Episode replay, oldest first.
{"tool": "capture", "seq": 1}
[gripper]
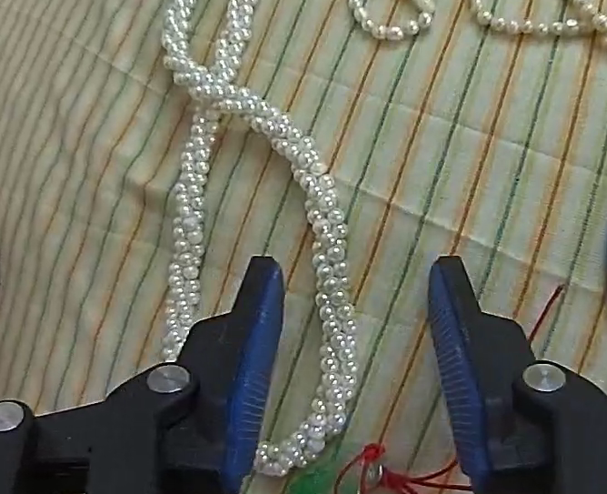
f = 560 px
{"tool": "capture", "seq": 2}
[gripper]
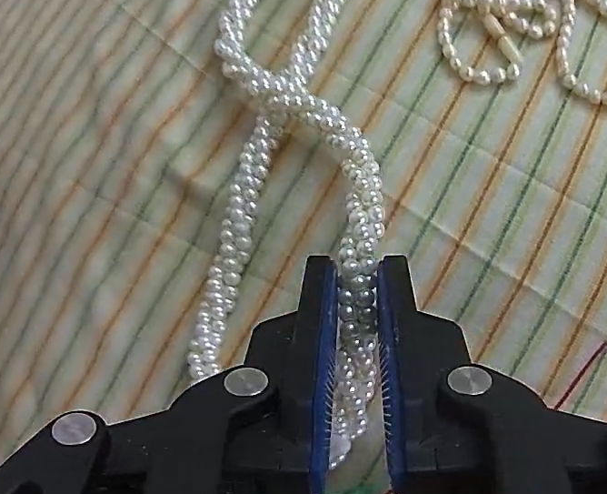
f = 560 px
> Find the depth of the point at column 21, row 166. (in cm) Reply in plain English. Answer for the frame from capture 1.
Somewhere near 19.4 cm.
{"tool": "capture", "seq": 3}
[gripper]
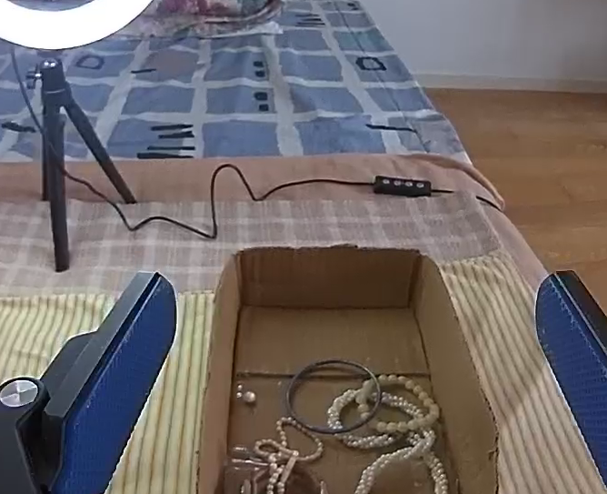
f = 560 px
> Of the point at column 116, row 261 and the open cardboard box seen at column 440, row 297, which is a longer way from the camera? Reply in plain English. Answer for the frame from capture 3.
The point at column 116, row 261 is the more distant one.
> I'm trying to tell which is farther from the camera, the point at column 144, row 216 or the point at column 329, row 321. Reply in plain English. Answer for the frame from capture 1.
The point at column 144, row 216 is the more distant one.
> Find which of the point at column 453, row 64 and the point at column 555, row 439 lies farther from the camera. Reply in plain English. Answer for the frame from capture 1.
My answer is the point at column 453, row 64.
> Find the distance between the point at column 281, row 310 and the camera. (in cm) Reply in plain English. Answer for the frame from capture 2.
Somewhere near 14.8 cm.
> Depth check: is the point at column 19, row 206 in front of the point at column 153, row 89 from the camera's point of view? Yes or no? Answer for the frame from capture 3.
yes
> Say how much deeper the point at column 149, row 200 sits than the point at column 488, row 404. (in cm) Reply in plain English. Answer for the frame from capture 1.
Around 9.0 cm deeper.
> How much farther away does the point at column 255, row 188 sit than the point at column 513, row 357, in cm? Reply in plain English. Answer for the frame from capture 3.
Close to 21.8 cm.
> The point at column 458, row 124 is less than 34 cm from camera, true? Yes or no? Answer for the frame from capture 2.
yes
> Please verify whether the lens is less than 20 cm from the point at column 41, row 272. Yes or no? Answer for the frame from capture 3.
no
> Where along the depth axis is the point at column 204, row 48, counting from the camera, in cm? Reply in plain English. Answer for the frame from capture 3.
The depth is 114.3 cm.
